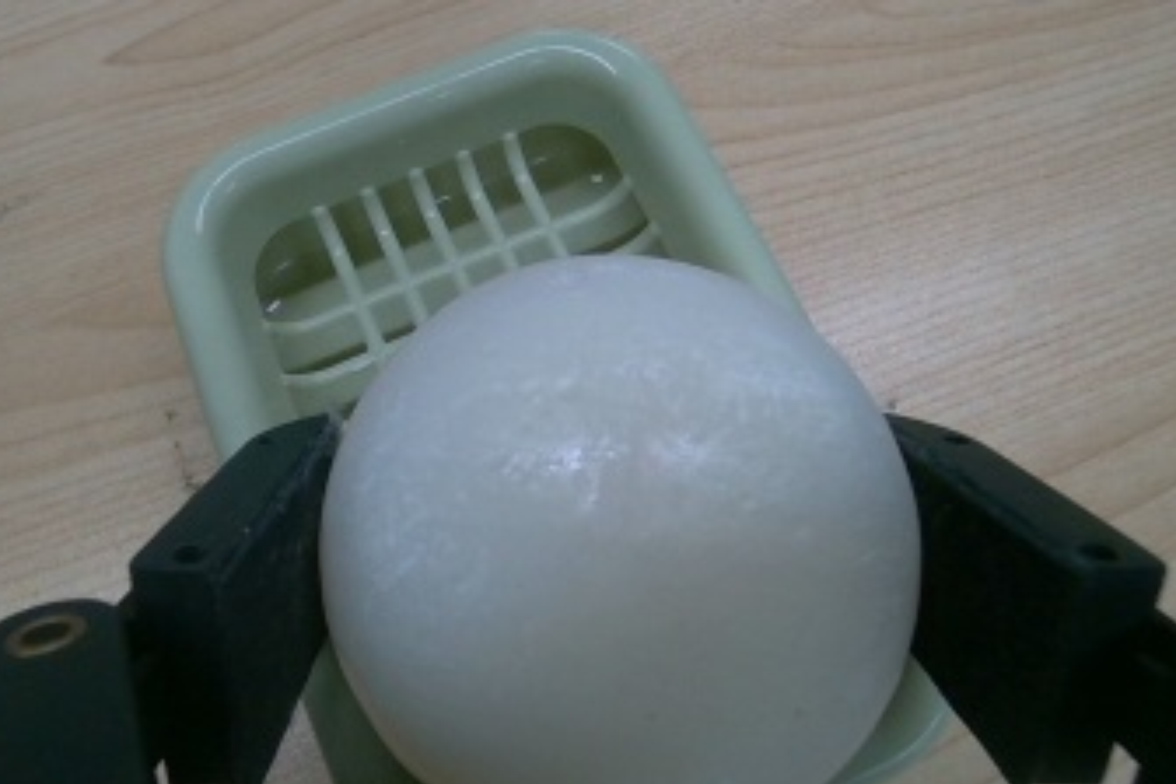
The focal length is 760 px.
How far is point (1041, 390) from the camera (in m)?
0.141
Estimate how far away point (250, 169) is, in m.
0.118
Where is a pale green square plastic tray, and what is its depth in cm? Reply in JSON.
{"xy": [523, 159], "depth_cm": 13.2}
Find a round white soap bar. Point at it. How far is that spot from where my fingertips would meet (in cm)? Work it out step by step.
Where the fingertips would meet: pixel (590, 470), depth ≈ 11.4 cm
Round white soap bar: pixel (621, 512), depth ≈ 6.9 cm
Ahead = object depth - fingertip depth = 6.9 - 11.4 = -4.5 cm
Right of the fingertips ≈ -0.1 cm
Down from the fingertips ≈ 0.1 cm
Distance = √(ahead² + right² + down²) = √((-4.5)² + (-0.1)² + 0.1²) = 4.5 cm
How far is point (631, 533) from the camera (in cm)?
6.9
